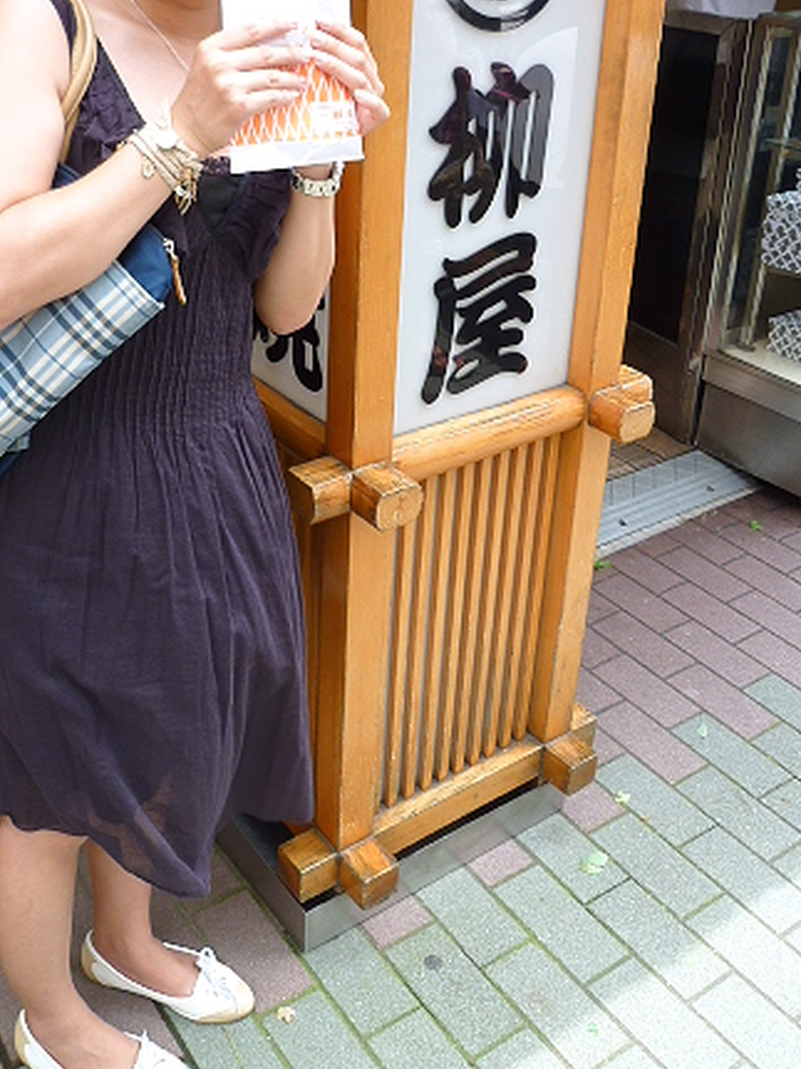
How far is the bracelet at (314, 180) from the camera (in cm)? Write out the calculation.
Edge pixels: (291, 183), (343, 175)
Physical span parallel to the image plane ≈ 4.7 cm
Apparent span = √((343 − 291)² + (183 − 175)²) = 53 px
Focal length ≈ 1150 px
Depth = focal length × physical span / apparent span = 1150 × 4.7 / 53 = 102.0 cm
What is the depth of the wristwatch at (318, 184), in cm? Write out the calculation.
Edge pixels: (291, 185), (342, 177)
Physical span parallel to the image plane ≈ 4.6 cm
Apparent span = √((342 − 291)² + (185 − 177)²) = 52 px
Depth = focal length × physical span / apparent span = 1150 × 4.6 / 52 = 101.7 cm
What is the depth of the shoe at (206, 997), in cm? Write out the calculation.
Edge pixels: (84, 938), (255, 1007)
Physical span parallel to the image plane ≈ 25.3 cm
Apparent span = √((255 − 84)² + (1007 − 938)²) = 184 px
Depth = focal length × physical span / apparent span = 1150 × 25.3 / 184 = 158.1 cm
